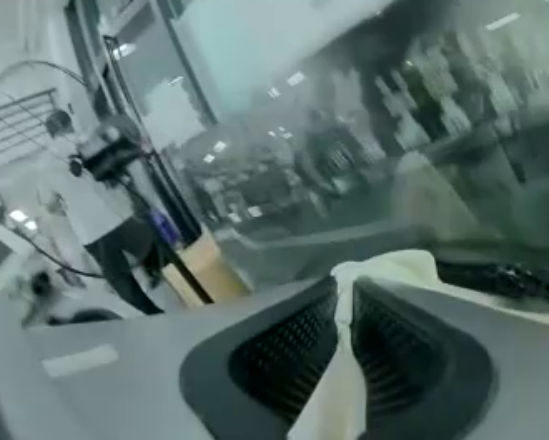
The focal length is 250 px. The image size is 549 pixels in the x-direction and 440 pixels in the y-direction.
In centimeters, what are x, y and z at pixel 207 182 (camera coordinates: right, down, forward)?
(-8.4, -4.4, 32.0)

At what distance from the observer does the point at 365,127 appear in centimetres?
13.8

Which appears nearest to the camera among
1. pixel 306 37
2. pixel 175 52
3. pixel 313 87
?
pixel 313 87

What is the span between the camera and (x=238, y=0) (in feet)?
2.883

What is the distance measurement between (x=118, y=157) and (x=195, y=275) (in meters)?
0.600

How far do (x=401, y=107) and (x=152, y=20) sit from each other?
2.514 metres

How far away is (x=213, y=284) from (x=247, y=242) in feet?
3.133

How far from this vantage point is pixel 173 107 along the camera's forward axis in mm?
2075

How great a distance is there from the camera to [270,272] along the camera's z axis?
1.085 feet

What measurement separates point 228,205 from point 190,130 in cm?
203.0

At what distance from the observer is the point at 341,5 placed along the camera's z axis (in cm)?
65.3

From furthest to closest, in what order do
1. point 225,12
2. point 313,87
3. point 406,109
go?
point 225,12 > point 313,87 > point 406,109

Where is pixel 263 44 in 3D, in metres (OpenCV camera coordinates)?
(-0.086, -0.740, 0.938)

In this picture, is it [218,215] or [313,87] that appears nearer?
[313,87]

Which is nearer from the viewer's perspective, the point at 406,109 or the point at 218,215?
the point at 406,109

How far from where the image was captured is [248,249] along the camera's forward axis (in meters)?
0.338

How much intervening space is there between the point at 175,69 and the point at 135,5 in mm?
850

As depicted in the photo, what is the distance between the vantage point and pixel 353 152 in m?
0.152

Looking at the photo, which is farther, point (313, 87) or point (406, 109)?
point (313, 87)

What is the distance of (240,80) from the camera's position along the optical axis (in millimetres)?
1543

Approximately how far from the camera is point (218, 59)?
1553 millimetres

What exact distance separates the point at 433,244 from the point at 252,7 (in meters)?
1.179

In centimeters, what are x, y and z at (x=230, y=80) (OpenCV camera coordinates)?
(-34.5, -92.3, 159.8)
